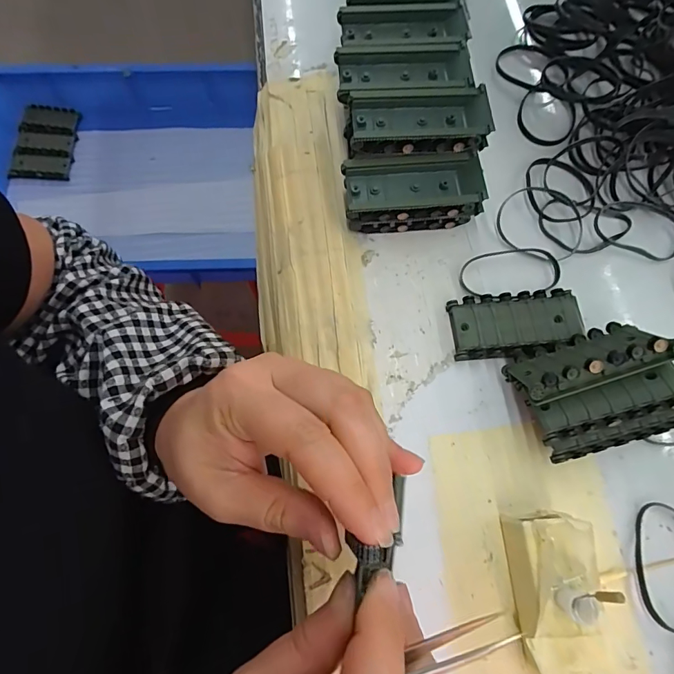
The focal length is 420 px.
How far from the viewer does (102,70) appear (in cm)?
65.7

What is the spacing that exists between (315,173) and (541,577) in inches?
12.14

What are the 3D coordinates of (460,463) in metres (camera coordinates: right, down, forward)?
(0.080, 0.083, 0.275)

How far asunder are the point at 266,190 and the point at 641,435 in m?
0.310

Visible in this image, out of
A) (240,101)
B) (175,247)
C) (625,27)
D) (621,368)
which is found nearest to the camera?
(621,368)

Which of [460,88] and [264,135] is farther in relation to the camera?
[264,135]

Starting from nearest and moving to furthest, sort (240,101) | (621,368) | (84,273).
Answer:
(621,368) < (84,273) < (240,101)

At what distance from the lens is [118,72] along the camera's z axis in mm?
663

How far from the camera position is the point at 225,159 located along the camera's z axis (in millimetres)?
688

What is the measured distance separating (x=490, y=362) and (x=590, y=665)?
0.170 m

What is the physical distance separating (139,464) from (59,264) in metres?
0.168

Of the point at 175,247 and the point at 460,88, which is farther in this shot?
the point at 175,247

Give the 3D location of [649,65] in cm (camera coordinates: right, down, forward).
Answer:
(28.0, -24.3, 37.7)

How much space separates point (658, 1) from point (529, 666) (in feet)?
1.824

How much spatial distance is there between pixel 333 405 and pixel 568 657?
18.7 centimetres

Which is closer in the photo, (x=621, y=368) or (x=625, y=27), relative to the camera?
(x=621, y=368)

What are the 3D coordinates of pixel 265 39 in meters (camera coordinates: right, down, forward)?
(-0.066, -0.276, 0.390)

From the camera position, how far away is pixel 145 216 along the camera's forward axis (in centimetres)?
65.9

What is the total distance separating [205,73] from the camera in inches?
26.28

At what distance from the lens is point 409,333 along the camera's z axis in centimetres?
30.1

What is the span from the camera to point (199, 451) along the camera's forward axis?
0.178 meters

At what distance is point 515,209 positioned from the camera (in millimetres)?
329

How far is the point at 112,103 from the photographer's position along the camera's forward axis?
70.6 cm
